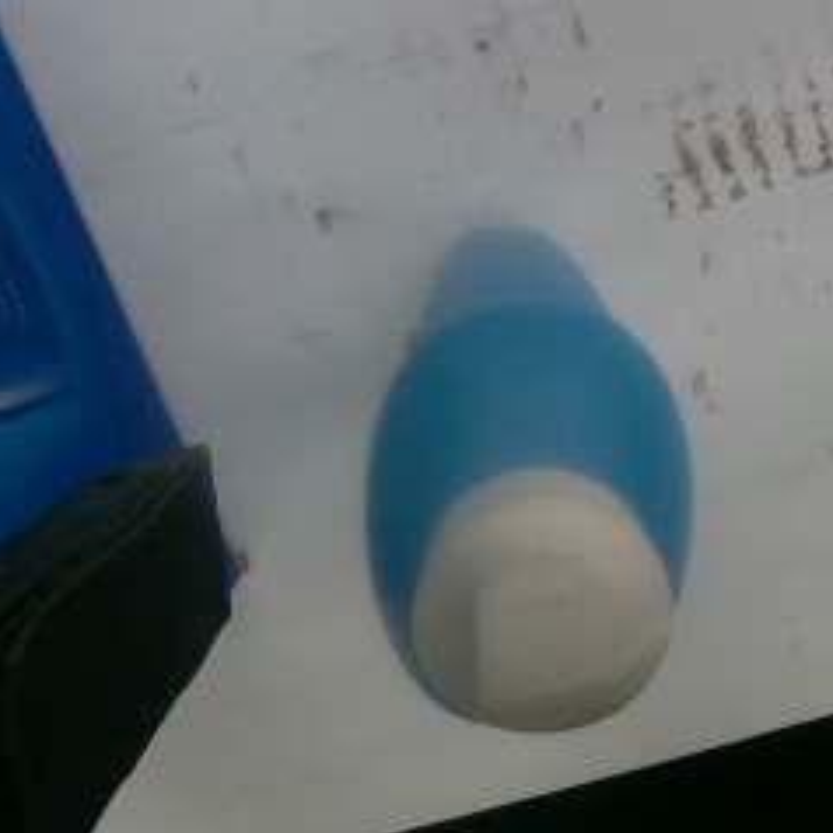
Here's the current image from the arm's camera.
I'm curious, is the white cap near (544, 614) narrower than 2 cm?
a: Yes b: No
b
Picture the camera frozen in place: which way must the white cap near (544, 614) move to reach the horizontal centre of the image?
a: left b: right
a
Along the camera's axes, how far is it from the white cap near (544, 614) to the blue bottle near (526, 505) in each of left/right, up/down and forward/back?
0.2 cm to the left, 1.2 cm up, 0.6 cm forward
